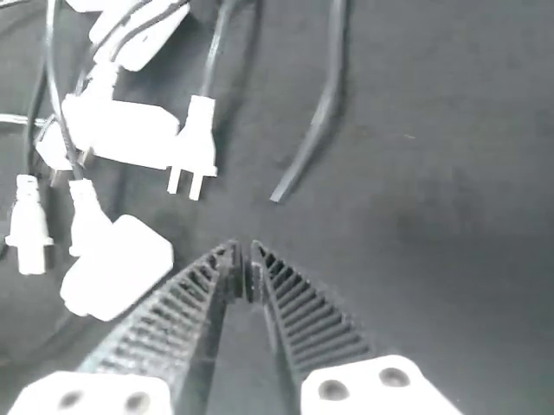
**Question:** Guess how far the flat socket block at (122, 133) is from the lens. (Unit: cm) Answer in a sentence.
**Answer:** The photo places the flat socket block at (122, 133) at a depth of 19.8 centimeters.

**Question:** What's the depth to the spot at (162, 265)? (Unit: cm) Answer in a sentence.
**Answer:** From where the picture was taken, the spot at (162, 265) is about 19.2 centimeters away.

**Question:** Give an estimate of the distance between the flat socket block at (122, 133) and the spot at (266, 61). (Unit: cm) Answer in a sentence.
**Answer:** The flat socket block at (122, 133) and the spot at (266, 61) sit about 8.4 centimeters from each other.

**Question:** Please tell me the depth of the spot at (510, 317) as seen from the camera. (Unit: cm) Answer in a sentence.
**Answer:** From the lens, the spot at (510, 317) is about 17.5 centimeters away.

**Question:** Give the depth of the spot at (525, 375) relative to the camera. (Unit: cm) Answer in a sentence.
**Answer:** Along the camera's viewing axis, the spot at (525, 375) is 17.1 centimeters out.

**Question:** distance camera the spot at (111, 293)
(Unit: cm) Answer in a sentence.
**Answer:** From the viewpoint of this photo, the spot at (111, 293) is 18.8 centimeters away.

